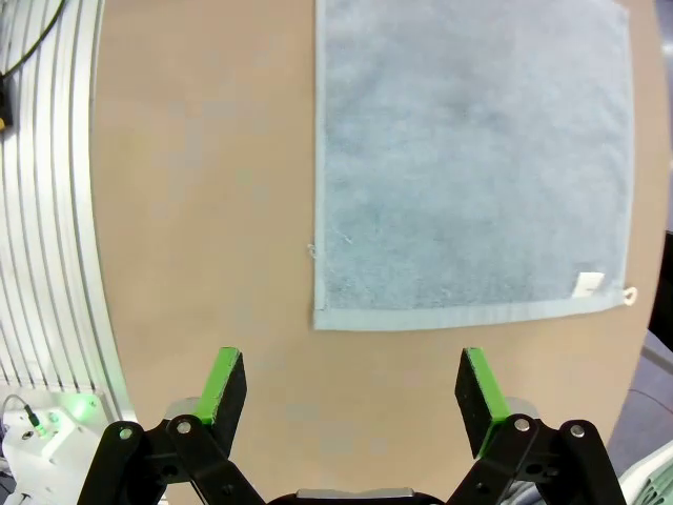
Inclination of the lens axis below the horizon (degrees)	75°
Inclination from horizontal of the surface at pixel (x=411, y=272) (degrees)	0°
